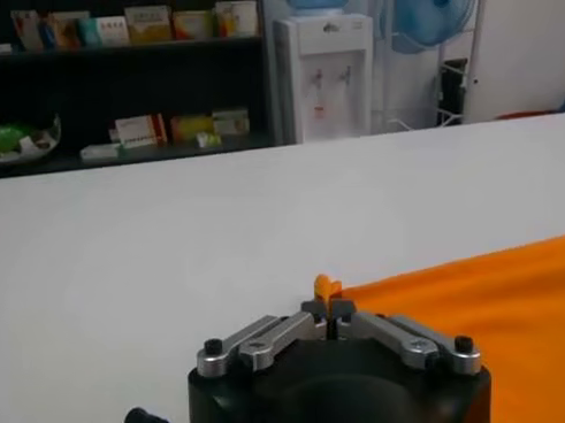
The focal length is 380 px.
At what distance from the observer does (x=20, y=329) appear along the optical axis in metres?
0.235

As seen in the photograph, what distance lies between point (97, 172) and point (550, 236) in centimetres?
44.7

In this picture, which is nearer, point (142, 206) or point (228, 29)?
point (142, 206)

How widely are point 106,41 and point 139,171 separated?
1.207 metres

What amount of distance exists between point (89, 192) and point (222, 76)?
1.285 metres

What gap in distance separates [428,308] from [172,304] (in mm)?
157

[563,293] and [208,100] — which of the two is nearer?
[563,293]

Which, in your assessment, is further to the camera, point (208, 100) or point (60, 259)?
point (208, 100)

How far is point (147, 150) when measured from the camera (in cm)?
151.4

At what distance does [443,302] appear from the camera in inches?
8.57

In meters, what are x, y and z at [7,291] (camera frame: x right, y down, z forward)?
(-0.188, 0.055, 0.269)

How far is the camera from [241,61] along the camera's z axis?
1545mm

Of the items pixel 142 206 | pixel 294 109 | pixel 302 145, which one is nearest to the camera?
pixel 142 206

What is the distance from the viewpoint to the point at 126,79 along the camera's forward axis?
1.524m

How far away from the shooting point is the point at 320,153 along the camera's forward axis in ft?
1.424

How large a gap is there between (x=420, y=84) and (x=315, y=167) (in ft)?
5.113

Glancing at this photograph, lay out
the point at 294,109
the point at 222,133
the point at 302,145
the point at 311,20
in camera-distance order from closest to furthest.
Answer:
1. the point at 302,145
2. the point at 311,20
3. the point at 294,109
4. the point at 222,133

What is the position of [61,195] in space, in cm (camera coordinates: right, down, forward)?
(-22.3, -1.6, 39.7)

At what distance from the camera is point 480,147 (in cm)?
41.2

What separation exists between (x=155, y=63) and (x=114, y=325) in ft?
4.875

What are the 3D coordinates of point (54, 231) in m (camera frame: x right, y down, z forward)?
(-0.194, 0.017, 0.335)

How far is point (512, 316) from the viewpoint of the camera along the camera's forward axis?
202 millimetres

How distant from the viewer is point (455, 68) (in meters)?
1.603
